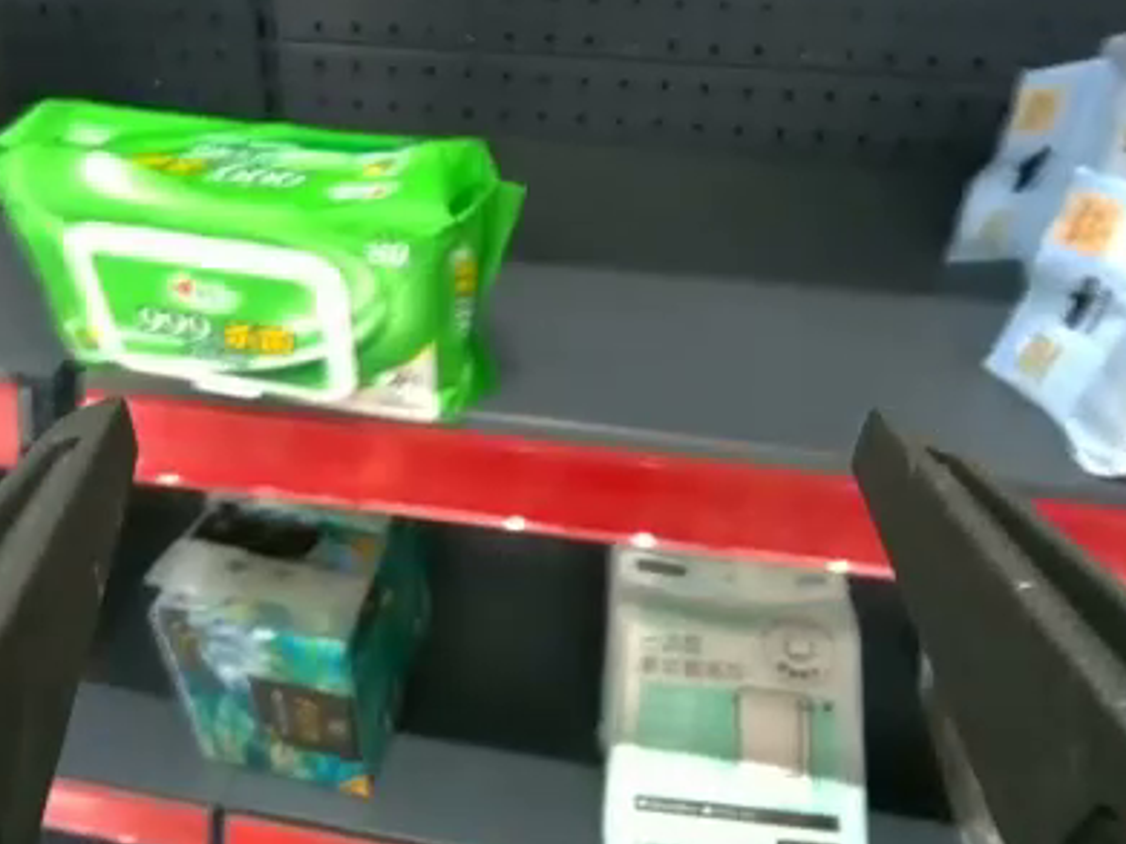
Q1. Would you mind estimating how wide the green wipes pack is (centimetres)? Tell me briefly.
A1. Roughly 12 cm.

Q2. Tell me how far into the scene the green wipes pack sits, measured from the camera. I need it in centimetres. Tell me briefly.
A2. Close to 37 cm.

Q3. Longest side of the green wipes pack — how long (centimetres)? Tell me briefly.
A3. around 21 cm

